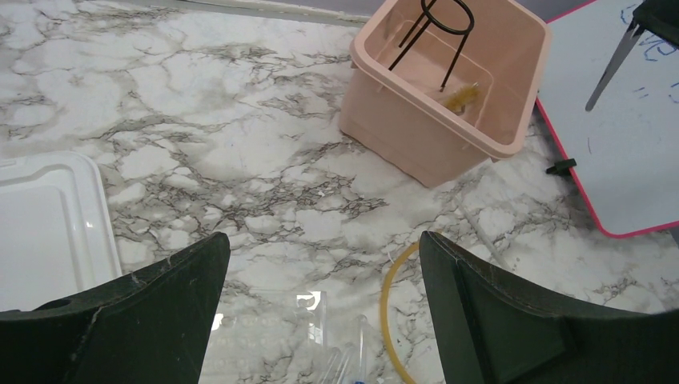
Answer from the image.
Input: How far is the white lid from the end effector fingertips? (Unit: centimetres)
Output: around 30.1 cm
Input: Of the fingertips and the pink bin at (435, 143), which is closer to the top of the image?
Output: the pink bin at (435, 143)
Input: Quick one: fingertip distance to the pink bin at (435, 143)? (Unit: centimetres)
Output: around 28.8 cm
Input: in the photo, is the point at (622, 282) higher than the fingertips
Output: no
